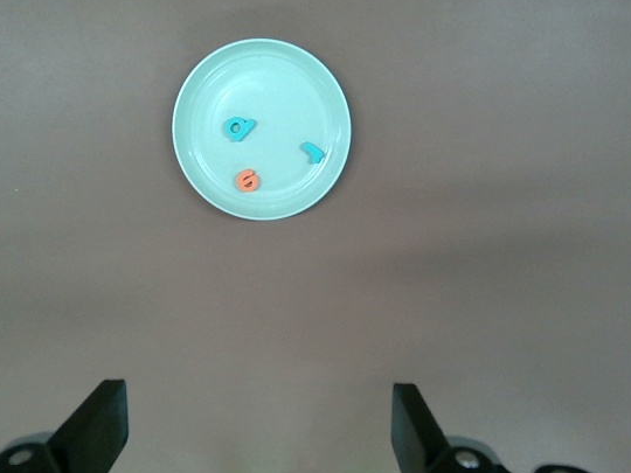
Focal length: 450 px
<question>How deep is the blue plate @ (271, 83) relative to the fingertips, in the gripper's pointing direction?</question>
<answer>14.5 in</answer>
